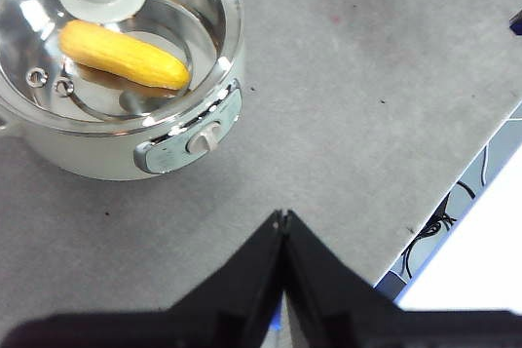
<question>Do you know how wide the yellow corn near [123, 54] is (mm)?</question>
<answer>My estimate is 42mm.</answer>
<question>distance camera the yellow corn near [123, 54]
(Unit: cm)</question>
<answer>Roughly 43.4cm from the viewpoint.</answer>
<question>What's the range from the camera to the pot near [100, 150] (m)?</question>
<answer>Depth: 0.381m.</answer>
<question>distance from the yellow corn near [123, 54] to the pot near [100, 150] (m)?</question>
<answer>The distance is about 0.107m.</answer>
